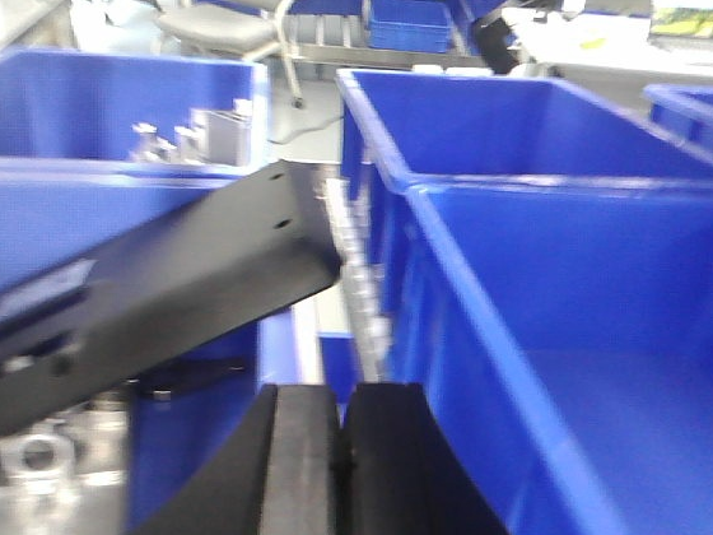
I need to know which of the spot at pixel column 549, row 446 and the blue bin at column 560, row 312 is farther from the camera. blue bin at column 560, row 312
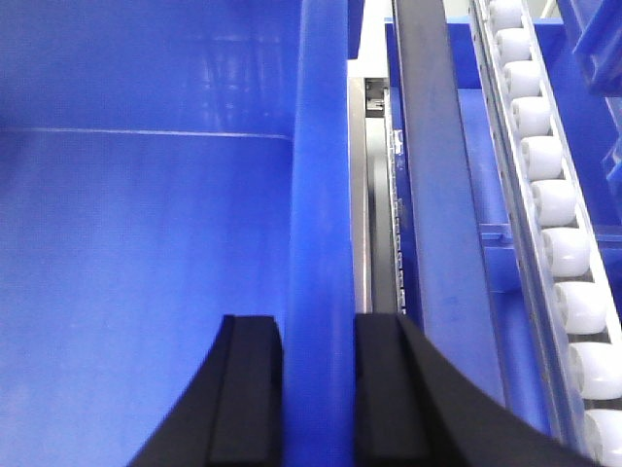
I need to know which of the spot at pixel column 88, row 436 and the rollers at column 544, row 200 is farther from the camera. rollers at column 544, row 200
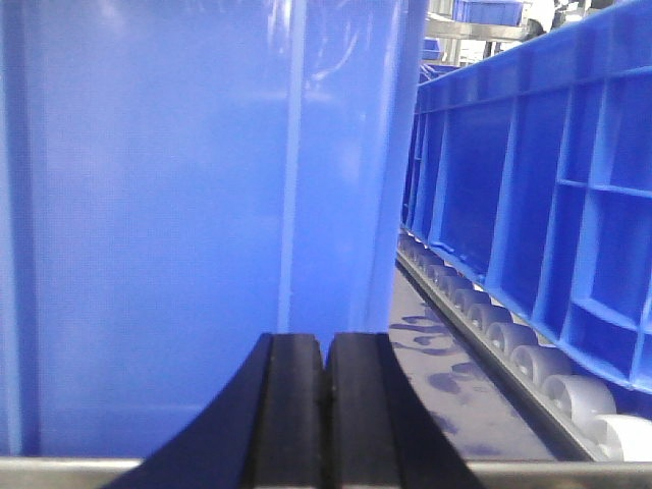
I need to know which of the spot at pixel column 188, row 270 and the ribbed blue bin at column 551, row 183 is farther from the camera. ribbed blue bin at column 551, row 183
